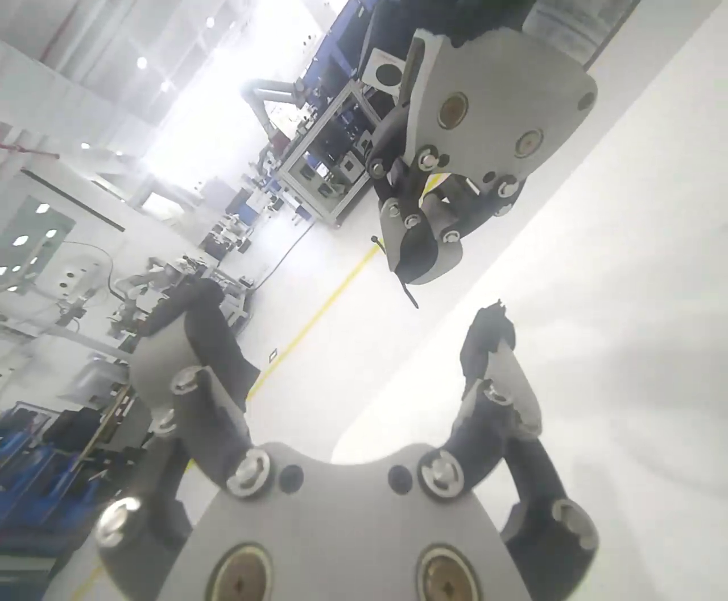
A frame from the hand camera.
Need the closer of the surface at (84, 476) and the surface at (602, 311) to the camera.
Going with the surface at (602, 311).

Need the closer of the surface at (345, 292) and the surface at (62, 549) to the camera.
Going with the surface at (345, 292).

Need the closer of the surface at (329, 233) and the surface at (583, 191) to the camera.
Going with the surface at (583, 191).

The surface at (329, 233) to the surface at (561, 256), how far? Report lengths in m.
Just about 3.15m.

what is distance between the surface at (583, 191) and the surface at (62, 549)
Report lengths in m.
Around 5.74m.

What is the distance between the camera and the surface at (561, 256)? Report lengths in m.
0.33m.

